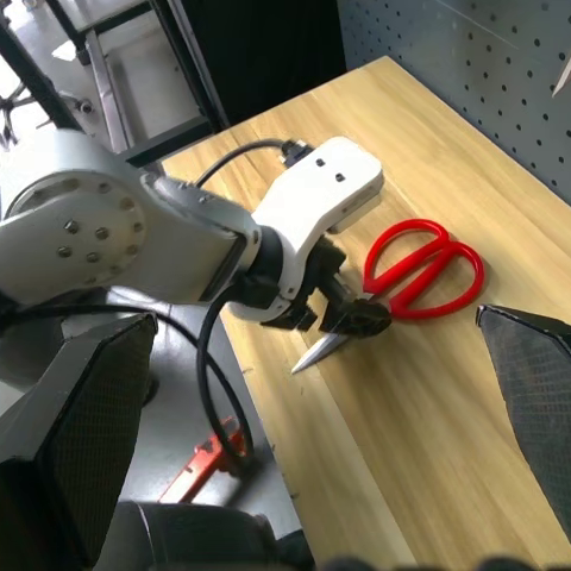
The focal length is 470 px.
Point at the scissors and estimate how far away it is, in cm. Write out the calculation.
Pixel: (441, 250)
Edges: (376, 241), (463, 306)
Size in pixels = √((463 - 376)² + (306 - 241)²) = 109 px
Actual size ≈ 8.9 cm
Depth = focal length · actual size / size in pixels = 470 · 8.9 / 109 = 38.4 cm
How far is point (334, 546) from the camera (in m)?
0.28
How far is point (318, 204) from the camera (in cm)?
26.4
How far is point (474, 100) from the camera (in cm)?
43.4
